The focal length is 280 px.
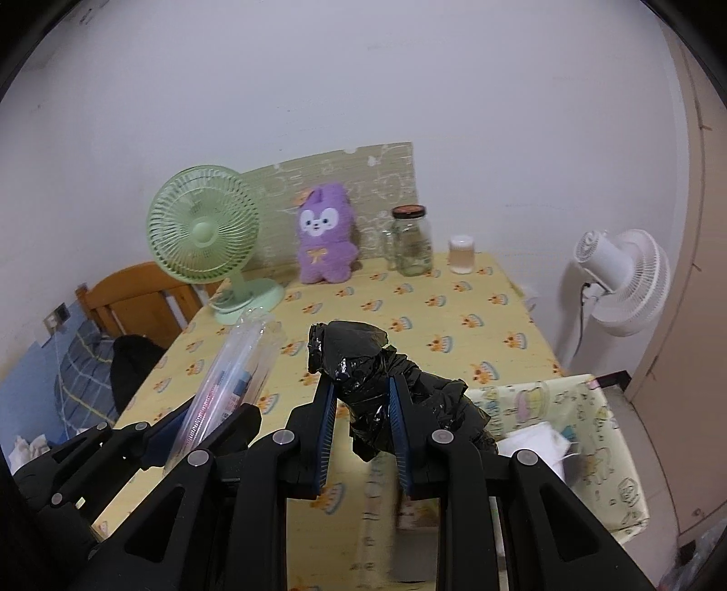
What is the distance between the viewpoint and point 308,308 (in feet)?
1.80

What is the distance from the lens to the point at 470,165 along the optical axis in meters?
0.56

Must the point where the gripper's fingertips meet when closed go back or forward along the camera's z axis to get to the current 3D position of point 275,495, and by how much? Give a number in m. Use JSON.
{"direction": "back", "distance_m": 0.073}

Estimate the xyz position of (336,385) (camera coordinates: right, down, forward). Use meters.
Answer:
(-0.010, 0.029, 0.109)

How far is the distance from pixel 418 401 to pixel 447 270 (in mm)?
534

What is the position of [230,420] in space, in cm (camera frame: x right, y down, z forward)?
(-5.8, 4.8, 10.8)

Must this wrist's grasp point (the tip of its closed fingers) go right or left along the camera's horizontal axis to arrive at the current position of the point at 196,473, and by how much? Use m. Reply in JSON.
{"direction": "left", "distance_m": 0.047}

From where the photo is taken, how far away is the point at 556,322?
76.3 centimetres

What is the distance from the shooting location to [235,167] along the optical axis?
1.942 ft

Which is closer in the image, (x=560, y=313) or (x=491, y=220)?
(x=491, y=220)

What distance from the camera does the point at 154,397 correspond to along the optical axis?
0.38m

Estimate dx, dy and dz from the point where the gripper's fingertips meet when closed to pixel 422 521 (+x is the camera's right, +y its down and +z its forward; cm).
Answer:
(4.8, 13.2, 4.8)

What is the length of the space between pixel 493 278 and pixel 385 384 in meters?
0.51

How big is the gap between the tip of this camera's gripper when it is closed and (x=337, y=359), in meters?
0.03

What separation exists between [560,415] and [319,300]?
47.5cm

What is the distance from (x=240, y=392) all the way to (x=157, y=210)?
0.42 m

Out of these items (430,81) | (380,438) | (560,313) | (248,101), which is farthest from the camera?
(560,313)

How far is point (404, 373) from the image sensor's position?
11.9 cm

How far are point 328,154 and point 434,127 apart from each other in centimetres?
25.3

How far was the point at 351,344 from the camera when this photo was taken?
0.389 ft

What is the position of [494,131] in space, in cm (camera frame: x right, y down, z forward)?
(30.9, -42.2, 49.8)

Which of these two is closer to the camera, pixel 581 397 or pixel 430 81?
pixel 581 397

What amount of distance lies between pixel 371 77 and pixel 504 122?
1.057 feet

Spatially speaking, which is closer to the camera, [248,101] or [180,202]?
[180,202]

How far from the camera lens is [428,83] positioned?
0.46 metres

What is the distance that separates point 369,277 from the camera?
620mm

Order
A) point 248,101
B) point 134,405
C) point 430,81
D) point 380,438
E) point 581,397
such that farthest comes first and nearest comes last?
point 248,101
point 430,81
point 134,405
point 581,397
point 380,438
